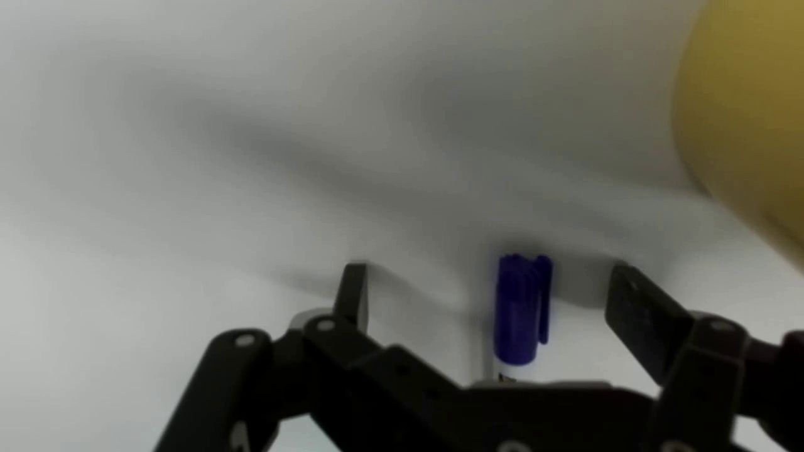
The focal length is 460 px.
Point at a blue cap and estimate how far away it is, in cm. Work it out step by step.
Position in the image: (517, 308)
Edges: (518, 365), (525, 257)
Span in pixels = sqrt((525 - 518)^2 + (365 - 257)^2) = 108 px
Real span: about 3.9 cm
Distance = focal length * real span / span in pixels = 460 * 3.9 / 108 = 16.6 cm
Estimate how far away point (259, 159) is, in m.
0.144
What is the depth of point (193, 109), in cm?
13.7
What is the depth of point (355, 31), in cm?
12.5
